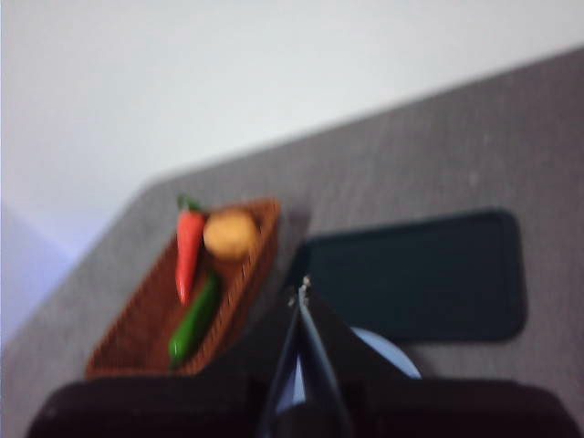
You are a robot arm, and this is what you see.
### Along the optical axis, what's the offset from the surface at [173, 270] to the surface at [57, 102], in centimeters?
The front-to-back separation from the surface at [173, 270] back to the surface at [57, 102] is 35.0 centimetres.

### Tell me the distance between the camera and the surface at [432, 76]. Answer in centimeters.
From where the picture was taken, the surface at [432, 76] is about 70.1 centimetres away.

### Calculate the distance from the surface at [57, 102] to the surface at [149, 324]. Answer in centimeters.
Measured point to point, the surface at [57, 102] and the surface at [149, 324] are 67.9 centimetres apart.

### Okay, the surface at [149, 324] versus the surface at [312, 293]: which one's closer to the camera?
In the comparison between the surface at [149, 324] and the surface at [312, 293], the closer to the camera is the surface at [312, 293].

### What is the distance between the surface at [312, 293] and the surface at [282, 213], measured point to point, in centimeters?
The actual distance between the surface at [312, 293] and the surface at [282, 213] is close to 54.3 centimetres.

